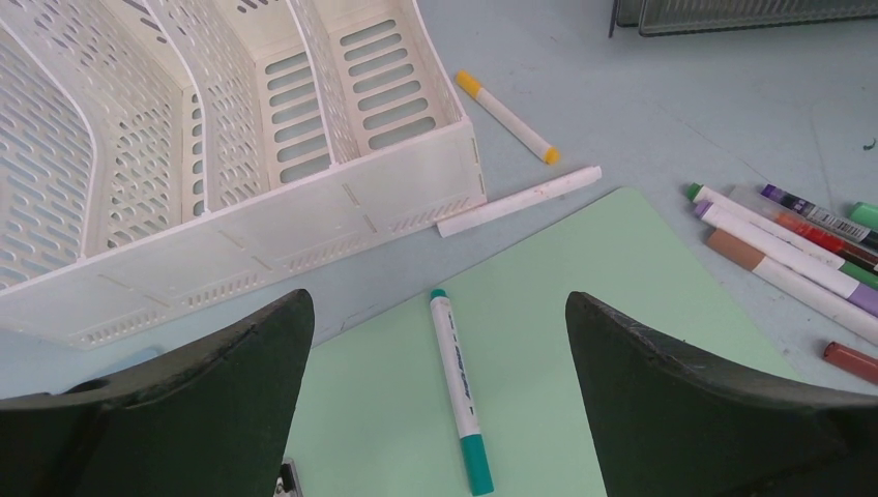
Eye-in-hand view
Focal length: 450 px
Q: Suppose I flip the picture like a mirror. Where does the white marker near x=544, y=150 land relative to the purple marker near x=843, y=227: right or left? Return JSON.
A: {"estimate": "right"}
Q: Splitting the image with a vertical line between the white marker near x=544, y=150 and the purple marker near x=843, y=227, is the white marker near x=544, y=150 in the left or right part? Return JSON.
A: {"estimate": "left"}
